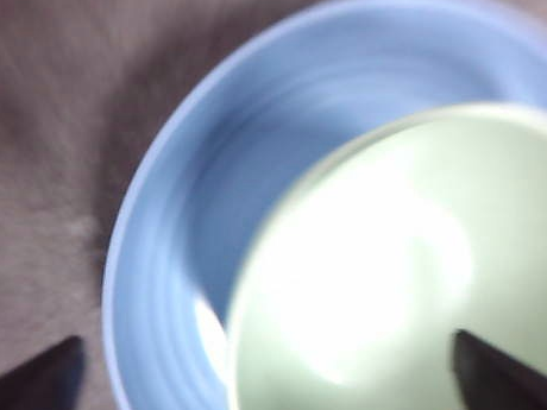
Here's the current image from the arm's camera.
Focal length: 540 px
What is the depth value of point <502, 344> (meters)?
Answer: 0.195 meters
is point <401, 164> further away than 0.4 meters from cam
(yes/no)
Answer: No
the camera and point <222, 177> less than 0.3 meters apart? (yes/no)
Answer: Yes
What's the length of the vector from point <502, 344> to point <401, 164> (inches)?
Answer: 3.1 inches
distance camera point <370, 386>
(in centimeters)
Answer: 19.7 centimeters
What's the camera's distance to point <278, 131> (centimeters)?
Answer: 18.2 centimeters
